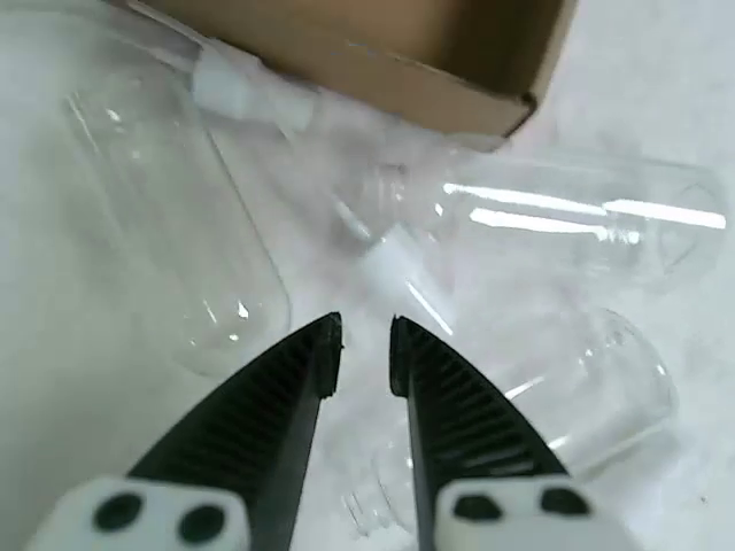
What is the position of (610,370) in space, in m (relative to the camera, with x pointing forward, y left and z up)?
(0.202, -0.090, -0.037)

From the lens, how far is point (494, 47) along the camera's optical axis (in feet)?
0.653

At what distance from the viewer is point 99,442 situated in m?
0.194

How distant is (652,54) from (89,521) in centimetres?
23.5

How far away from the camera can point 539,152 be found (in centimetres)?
20.3

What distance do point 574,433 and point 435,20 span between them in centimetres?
16.8

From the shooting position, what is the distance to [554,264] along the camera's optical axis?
0.203m

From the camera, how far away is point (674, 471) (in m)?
0.202

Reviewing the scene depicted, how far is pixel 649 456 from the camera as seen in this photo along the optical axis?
0.202 meters

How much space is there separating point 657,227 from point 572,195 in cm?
3.6

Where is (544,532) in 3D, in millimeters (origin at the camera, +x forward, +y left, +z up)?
(69, -22, -34)

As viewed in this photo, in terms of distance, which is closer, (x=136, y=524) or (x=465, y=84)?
(x=136, y=524)

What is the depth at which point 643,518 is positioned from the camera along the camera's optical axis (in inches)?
7.88

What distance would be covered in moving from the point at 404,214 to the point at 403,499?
10.8 cm

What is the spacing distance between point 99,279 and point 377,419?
4.63 inches

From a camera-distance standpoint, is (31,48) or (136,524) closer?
(136,524)

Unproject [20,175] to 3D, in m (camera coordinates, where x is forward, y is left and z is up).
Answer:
(0.196, 0.136, 0.038)

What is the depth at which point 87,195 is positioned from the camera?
7.76 inches

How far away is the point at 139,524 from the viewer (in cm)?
6.9

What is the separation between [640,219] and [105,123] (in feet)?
0.690
